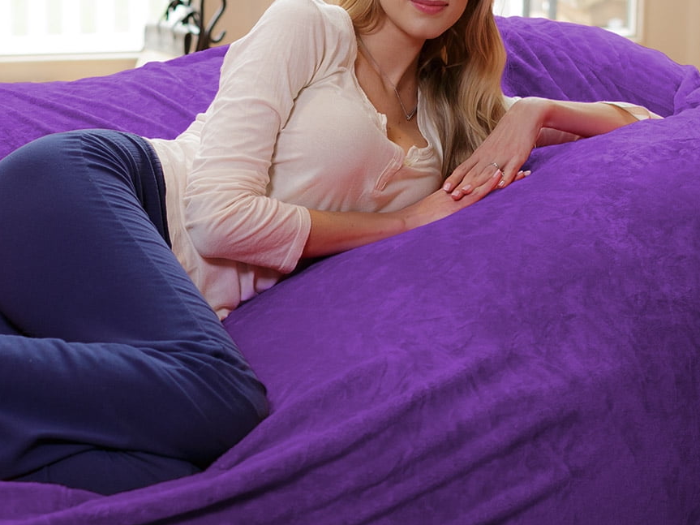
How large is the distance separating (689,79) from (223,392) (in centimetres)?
127

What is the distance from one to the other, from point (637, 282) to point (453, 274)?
217mm

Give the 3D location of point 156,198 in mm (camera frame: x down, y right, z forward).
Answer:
(-85, -257, 2178)

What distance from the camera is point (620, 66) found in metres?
2.84

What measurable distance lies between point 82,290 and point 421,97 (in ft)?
2.27

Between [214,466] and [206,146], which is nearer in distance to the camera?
[214,466]

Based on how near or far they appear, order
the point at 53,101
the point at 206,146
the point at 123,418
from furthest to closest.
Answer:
the point at 53,101
the point at 206,146
the point at 123,418

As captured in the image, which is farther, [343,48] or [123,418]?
[343,48]

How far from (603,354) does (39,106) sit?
1.11 meters

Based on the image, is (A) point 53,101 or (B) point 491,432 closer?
(B) point 491,432

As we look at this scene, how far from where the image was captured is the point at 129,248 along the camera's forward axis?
195 centimetres

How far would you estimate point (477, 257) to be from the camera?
77.6 inches

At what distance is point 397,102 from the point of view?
2.37 metres

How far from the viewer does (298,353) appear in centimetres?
193

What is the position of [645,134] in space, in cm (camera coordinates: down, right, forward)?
(-18, 41, 226)

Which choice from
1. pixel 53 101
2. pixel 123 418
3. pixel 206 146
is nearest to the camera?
pixel 123 418

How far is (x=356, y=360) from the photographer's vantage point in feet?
6.02

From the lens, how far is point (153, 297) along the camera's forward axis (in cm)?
190

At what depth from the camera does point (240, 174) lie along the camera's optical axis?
2156 millimetres

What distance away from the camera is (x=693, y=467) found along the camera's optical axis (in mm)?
1886

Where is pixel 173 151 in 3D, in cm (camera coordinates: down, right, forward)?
(-15, -24, 224)

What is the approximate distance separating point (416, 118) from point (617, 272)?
1.80 feet

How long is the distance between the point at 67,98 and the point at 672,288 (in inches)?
43.5
